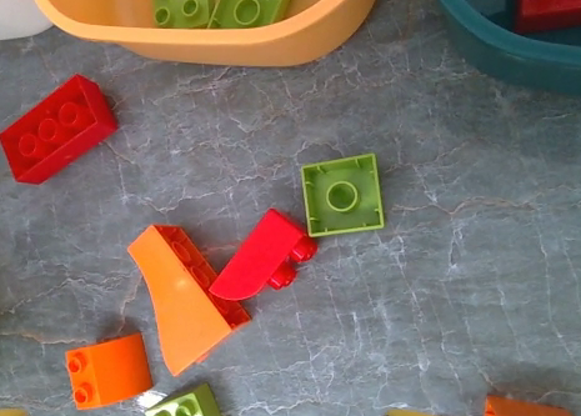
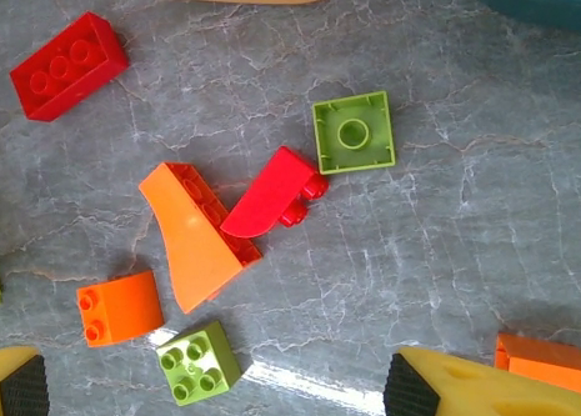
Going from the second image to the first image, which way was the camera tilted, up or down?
up

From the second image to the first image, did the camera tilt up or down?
up

